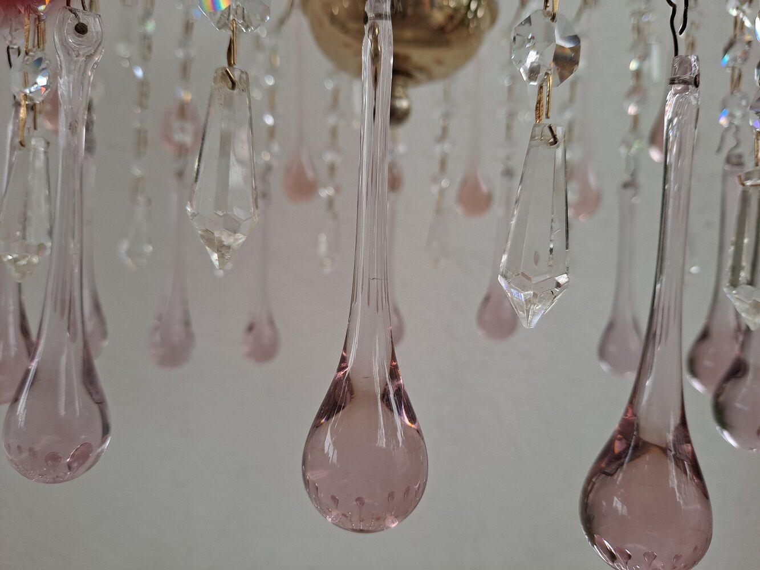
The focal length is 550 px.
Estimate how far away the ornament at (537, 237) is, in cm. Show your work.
Opposite edges: (533, 124), (533, 327)
Real size ≈ 5.1 cm
Size in pixels = 327 − 124 = 203 px
Distance = focal length × real size ÷ size in pixels = 550 × 5.1 ÷ 203 = 13.8 cm
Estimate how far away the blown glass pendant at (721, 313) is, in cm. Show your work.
Opposite edges: (742, 153), (699, 391)
Real size ≈ 13.2 cm
Size in pixels = √((742 − 699)² + (391 − 153)²) = 242 px
Distance = focal length × real size ÷ size in pixels = 550 × 13.2 ÷ 242 = 30.0 cm
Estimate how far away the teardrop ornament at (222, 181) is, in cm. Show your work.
Opposite edges: (222, 67), (222, 271)
Real size ≈ 5.2 cm
Size in pixels = 271 − 67 = 204 px
Distance = focal length × real size ÷ size in pixels = 550 × 5.2 ÷ 204 = 14.0 cm
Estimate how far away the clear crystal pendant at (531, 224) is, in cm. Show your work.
Opposite edges: (533, 124), (533, 326)
Real size ≈ 5.1 cm
Size in pixels = 326 − 124 = 202 px
Distance = focal length × real size ÷ size in pixels = 550 × 5.1 ÷ 202 = 13.9 cm
